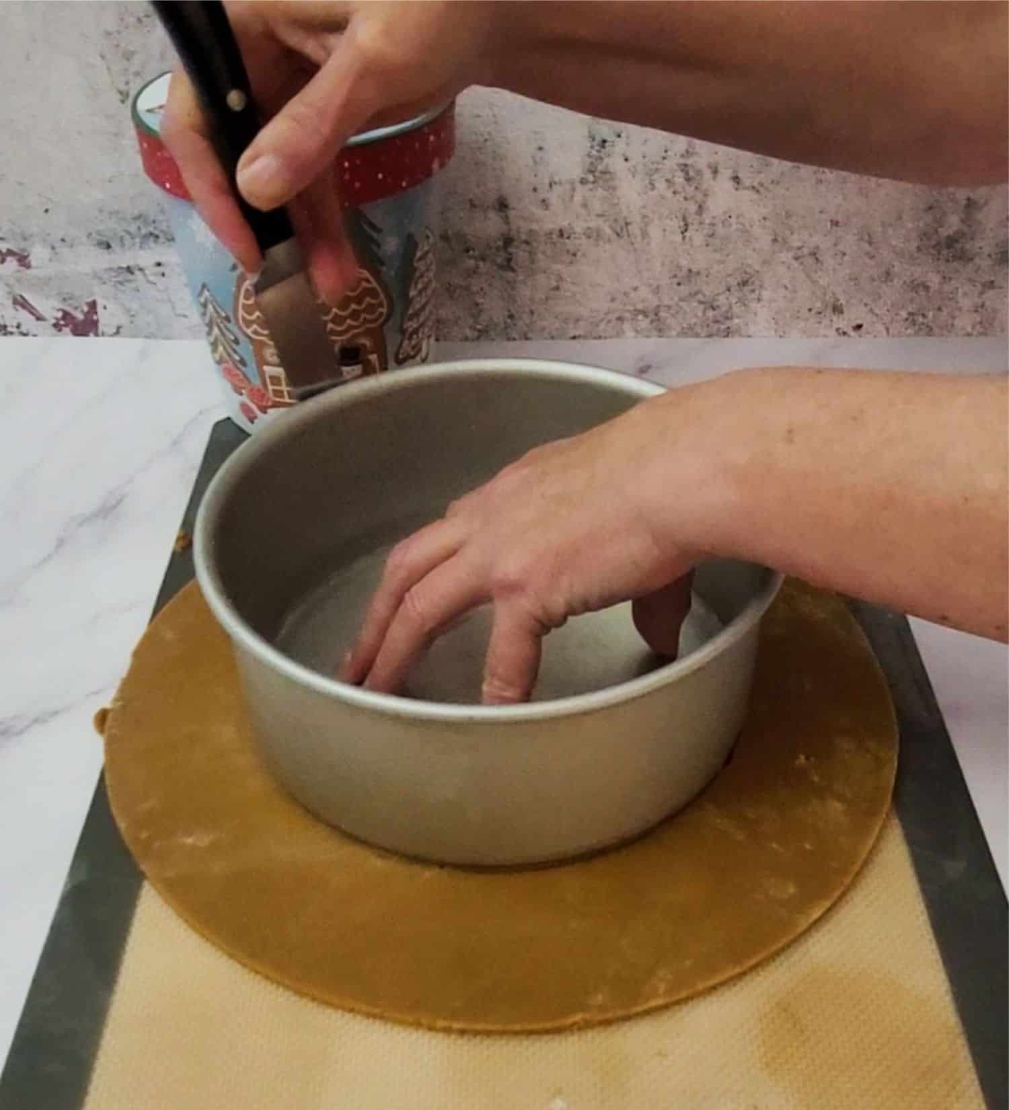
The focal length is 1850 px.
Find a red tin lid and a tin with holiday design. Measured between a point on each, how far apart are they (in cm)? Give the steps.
Red tin lid: at (354, 162), depth ≈ 76.0 cm
Tin with holiday design: at (375, 240), depth ≈ 79.0 cm
Offset in the image plane ≈ 2.8 cm
Depth offset = 79.0 - 76.0 = 3.0 cm
Total distance = sqrt(offset in the image plane^2 + depth offset^2) = sqrt(2.8^2 + 3.0^2) = 4.1 cm
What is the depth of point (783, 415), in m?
0.56
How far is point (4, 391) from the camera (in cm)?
90.3
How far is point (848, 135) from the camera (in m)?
0.72
